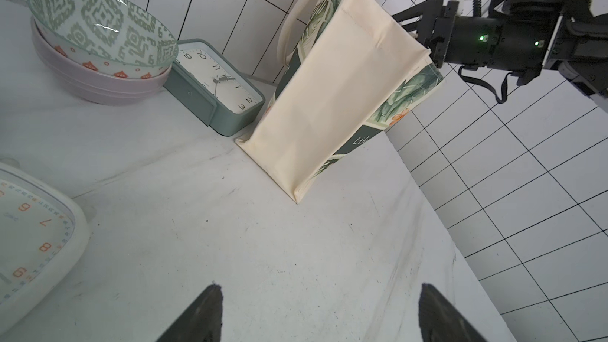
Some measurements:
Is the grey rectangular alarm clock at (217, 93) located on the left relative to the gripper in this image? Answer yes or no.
yes

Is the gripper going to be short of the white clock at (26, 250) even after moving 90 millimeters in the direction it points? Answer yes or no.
no

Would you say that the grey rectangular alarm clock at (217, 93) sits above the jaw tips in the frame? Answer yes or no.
Yes.

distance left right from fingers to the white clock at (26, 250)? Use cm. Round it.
18 centimeters left, more or less.

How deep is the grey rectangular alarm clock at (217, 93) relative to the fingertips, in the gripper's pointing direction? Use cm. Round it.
Roughly 29 centimeters ahead of the tips.

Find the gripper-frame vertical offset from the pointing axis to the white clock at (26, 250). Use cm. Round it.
Shift 4 centimeters down.

